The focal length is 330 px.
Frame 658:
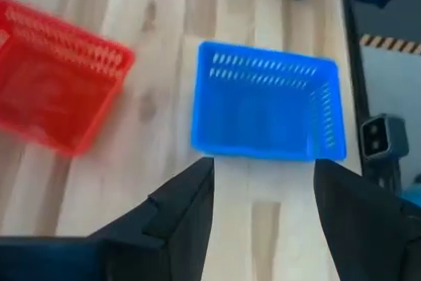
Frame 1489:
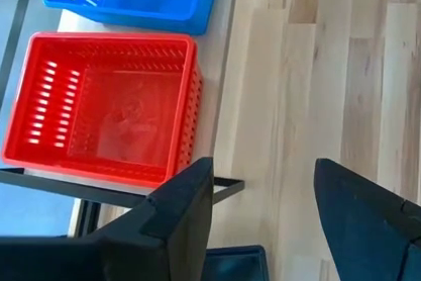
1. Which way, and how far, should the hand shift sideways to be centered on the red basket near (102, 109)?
146 millimetres to the left.
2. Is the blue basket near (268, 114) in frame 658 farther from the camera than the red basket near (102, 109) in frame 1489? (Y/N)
Y.
